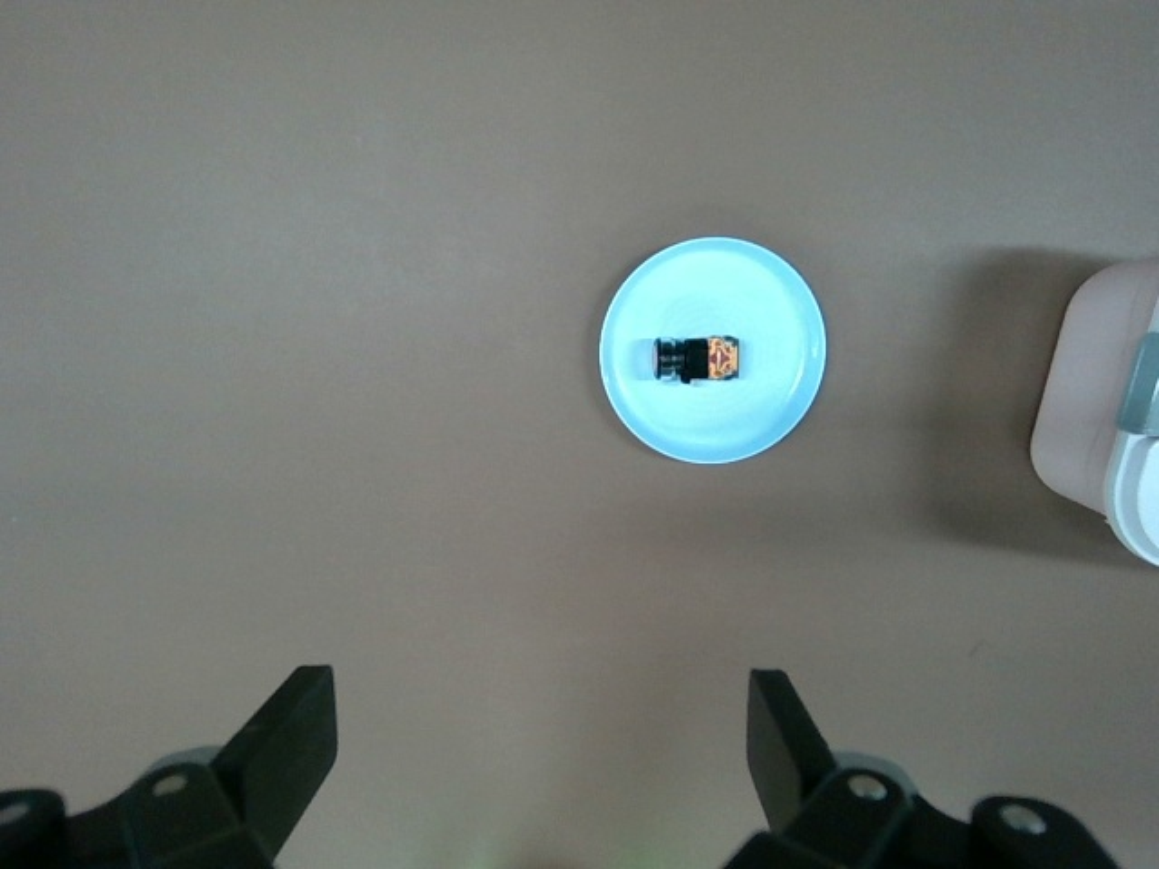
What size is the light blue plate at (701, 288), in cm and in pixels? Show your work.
Actual span ~ 18.5 cm
Opposite edges: (712, 238), (712, 462)
Span in the image = 462 - 238 = 224 px
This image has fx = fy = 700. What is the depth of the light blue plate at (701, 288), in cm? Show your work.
Depth = focal length * actual span / span in the image = 700 * 18.5 / 224 = 57.8 cm
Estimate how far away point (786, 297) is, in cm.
57.9
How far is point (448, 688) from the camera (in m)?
0.653
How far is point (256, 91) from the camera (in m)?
0.566
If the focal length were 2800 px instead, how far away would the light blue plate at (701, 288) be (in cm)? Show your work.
Depth = focal length * actual span / span in the image = 2800 * 18.5 / 224 = 231.2 cm
